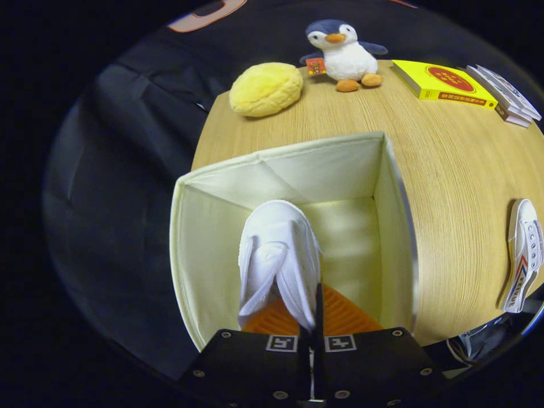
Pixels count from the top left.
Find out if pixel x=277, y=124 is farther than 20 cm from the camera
Yes
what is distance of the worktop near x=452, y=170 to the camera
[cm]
19
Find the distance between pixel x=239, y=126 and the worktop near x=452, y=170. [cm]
46
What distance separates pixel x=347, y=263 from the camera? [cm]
23
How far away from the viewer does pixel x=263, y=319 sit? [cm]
9
